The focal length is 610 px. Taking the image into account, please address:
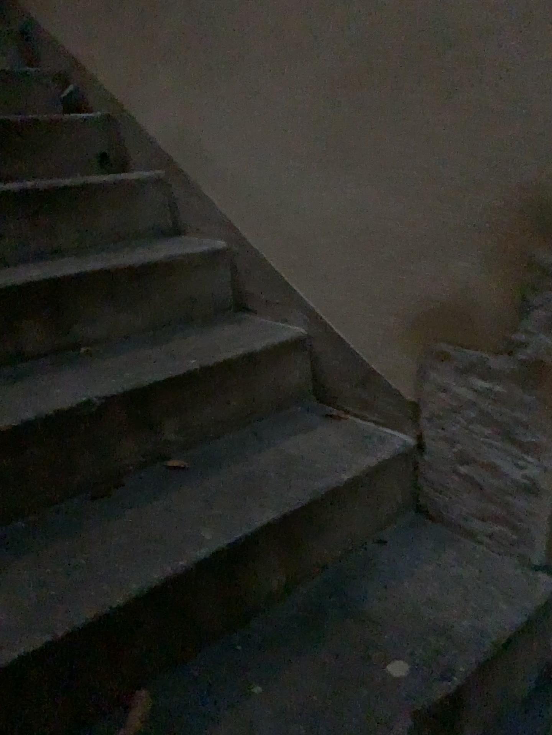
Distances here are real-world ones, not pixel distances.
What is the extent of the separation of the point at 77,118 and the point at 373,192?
1.21 m

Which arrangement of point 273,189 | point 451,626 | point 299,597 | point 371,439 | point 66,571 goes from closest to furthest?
point 66,571, point 451,626, point 299,597, point 371,439, point 273,189

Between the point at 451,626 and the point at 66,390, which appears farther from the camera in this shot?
the point at 66,390

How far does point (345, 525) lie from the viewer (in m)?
1.19

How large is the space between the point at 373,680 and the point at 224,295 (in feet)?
3.36

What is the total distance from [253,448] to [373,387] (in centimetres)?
30

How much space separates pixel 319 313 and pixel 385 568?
0.57 m

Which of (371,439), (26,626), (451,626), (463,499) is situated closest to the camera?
(26,626)

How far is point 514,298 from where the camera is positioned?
103 cm

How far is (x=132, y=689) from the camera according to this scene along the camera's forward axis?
915mm

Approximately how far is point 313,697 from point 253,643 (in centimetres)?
14

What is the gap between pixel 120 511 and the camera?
3.57 ft

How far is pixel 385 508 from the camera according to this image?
1272 millimetres

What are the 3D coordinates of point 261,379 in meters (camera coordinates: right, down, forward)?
(-0.03, 0.05, 1.41)

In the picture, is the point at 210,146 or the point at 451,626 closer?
the point at 451,626

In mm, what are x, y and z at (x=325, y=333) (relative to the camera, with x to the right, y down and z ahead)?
(116, -61, 1409)

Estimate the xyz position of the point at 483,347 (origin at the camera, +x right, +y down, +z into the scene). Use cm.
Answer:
(38, -2, 110)

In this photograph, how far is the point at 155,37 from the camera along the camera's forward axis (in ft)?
5.54

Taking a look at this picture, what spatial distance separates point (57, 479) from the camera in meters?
1.12

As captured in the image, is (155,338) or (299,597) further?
(155,338)

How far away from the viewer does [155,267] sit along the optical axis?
154 centimetres

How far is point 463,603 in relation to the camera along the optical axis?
106 cm

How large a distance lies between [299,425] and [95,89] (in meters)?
1.47
